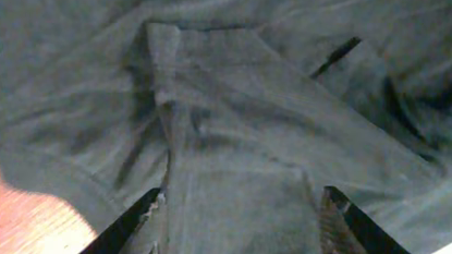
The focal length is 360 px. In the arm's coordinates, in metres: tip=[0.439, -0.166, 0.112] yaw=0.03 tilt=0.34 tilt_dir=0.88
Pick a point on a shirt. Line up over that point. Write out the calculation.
Shirt: pixel (256, 91)
Going straight down, the gripper lands at: (200, 96)
Gap right in the picture ≈ 0.034 m
Gap up in the picture ≈ 0.002 m
Picture right, in the arm's axes = (cos(yaw), sin(yaw)) = (cos(0.03), sin(0.03)) = (1.000, 0.030)
Picture up, in the arm's axes = (-sin(yaw), cos(yaw)) = (-0.030, 1.000)
Move = gap right · picture right + gap up · picture up = 0.034 · (1.000, 0.030) + 0.002 · (-0.030, 1.000) = (0.034, 0.003) m
Goal = tip + move = (0.439, -0.166) + (0.034, 0.003) = (0.473, -0.163) m
Distance to move = √(0.034² + 0.003²) = 0.034 m
Already lined up (within 0.02 m)? 0.034 ≥ 0.02, so no
